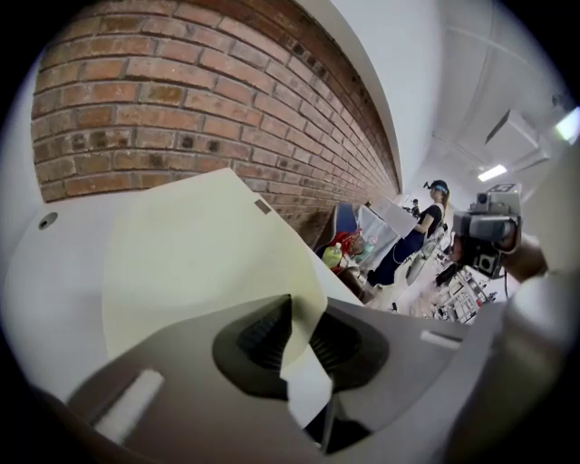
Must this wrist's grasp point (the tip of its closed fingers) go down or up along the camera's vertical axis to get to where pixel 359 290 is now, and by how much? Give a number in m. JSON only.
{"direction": "down", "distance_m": 0.327}

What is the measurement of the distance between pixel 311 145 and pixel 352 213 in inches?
25.40

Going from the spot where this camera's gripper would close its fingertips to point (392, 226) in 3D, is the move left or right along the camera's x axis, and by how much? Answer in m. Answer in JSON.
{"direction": "right", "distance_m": 1.139}

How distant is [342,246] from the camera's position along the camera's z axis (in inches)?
33.57

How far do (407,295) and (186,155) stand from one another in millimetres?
2984

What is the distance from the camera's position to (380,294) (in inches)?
61.37

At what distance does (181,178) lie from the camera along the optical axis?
335 millimetres

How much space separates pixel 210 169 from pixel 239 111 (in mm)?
201

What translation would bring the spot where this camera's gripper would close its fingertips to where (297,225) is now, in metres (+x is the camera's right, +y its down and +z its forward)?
(0.035, -0.094, 0.854)

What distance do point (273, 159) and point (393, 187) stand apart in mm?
2872

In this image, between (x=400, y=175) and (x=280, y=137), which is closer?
(x=280, y=137)

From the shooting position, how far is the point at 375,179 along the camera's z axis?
139.7 centimetres

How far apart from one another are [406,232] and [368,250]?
0.744 meters

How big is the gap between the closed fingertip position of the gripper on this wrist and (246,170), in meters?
0.483

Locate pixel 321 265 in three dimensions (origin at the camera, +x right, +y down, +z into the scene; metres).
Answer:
(0.082, 0.095, 0.367)

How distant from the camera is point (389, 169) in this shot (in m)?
1.487

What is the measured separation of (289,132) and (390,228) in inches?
58.91

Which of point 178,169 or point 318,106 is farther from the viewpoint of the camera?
point 318,106

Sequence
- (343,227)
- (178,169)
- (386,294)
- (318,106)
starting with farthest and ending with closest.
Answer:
(386,294), (343,227), (318,106), (178,169)

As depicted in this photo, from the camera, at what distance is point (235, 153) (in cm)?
39.7

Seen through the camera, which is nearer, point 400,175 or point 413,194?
point 400,175

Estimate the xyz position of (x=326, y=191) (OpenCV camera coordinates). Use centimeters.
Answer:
(24.2, -27.1, 90.7)

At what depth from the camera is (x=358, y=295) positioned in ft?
2.548

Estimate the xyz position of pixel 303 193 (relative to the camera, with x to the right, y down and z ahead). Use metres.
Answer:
(0.066, -0.215, 0.764)

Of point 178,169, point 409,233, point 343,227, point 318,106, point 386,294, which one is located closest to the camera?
point 178,169

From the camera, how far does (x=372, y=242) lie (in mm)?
894

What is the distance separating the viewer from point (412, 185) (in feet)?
9.711
